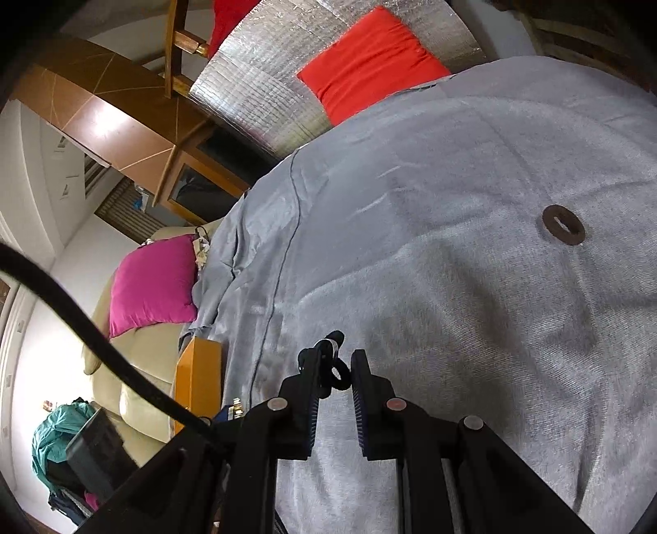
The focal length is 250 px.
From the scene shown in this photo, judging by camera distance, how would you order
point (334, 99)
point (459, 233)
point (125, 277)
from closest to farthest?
point (459, 233)
point (334, 99)
point (125, 277)

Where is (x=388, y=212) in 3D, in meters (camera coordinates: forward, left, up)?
(0.302, -0.070, 0.095)

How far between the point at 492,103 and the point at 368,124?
33.0 cm

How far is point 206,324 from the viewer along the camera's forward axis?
2.153 feet

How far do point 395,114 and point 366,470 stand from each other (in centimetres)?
60.8

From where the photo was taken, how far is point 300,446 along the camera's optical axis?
0.066 metres

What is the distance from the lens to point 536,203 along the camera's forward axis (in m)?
0.160

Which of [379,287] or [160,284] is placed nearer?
[379,287]

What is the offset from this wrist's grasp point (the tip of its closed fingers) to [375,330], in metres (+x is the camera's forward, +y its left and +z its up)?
(0.106, -0.039, -0.003)

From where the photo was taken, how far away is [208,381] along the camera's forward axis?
1.311ft

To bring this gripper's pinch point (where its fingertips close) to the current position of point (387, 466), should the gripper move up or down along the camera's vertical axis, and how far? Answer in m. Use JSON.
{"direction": "down", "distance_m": 0.103}

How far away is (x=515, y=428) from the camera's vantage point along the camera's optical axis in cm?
10.8

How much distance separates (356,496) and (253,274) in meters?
0.492

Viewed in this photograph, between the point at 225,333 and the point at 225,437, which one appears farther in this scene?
the point at 225,333

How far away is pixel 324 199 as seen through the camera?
48.5 centimetres

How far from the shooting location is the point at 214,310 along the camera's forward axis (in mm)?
674

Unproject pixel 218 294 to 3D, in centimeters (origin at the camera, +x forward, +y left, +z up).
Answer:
(69.1, 34.0, -1.6)

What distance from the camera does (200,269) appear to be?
31.19 inches

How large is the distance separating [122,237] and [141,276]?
4118mm

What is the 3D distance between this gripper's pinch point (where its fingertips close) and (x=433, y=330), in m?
0.101

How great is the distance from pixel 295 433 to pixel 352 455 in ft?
0.506

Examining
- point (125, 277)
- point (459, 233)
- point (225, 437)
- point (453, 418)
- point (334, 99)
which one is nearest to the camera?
point (225, 437)

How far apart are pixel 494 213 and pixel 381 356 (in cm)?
16.9

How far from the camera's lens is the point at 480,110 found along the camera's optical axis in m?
0.249

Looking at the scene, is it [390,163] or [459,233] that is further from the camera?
[390,163]

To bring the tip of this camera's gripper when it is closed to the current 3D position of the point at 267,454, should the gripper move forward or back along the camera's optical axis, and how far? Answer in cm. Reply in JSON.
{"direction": "back", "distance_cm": 7.3}

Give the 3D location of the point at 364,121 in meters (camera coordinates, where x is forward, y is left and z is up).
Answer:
(0.514, -0.077, 0.409)
